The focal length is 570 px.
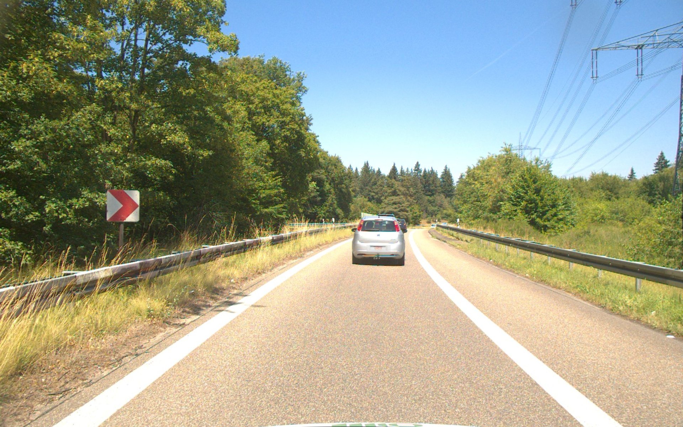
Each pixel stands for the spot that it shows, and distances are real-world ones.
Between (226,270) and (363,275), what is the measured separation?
12.6ft

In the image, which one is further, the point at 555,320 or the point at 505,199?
the point at 505,199

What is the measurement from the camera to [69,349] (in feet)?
18.5

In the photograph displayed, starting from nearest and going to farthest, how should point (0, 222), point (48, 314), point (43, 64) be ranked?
1. point (48, 314)
2. point (43, 64)
3. point (0, 222)

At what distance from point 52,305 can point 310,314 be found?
12.8 ft

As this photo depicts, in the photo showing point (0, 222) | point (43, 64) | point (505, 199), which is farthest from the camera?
point (505, 199)

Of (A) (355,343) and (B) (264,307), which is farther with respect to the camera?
(B) (264,307)

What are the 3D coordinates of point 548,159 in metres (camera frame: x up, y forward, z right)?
(5.70, 68.00, 23.81)

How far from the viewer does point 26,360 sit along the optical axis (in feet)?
15.7

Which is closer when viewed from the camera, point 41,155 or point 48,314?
point 48,314

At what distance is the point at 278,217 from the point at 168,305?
33.2 m

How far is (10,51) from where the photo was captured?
14.2 meters

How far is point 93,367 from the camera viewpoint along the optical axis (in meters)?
5.40

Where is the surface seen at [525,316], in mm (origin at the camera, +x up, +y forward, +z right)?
(-1613, 9127, 2830)

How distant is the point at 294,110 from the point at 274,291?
3034 cm

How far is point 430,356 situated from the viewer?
20.7 feet

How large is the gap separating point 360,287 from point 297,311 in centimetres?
324

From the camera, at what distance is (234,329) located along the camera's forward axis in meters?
7.52

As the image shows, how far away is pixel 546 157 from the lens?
226ft

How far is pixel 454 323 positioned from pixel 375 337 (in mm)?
1723

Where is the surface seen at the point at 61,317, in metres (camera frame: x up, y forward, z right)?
(-1.10, 6.21, -3.09)

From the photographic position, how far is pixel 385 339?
7.13 metres

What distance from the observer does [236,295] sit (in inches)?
414
